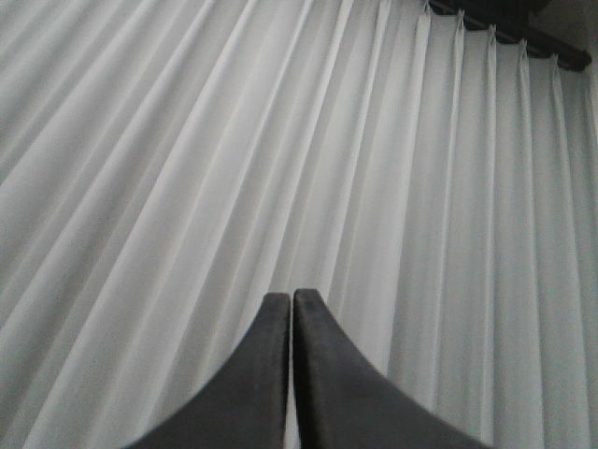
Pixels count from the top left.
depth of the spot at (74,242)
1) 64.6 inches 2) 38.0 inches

2)

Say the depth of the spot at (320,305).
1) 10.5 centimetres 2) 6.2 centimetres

1)

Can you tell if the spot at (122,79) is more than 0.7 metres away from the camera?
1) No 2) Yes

2)

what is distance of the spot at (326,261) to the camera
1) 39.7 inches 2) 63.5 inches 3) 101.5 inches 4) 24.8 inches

1)

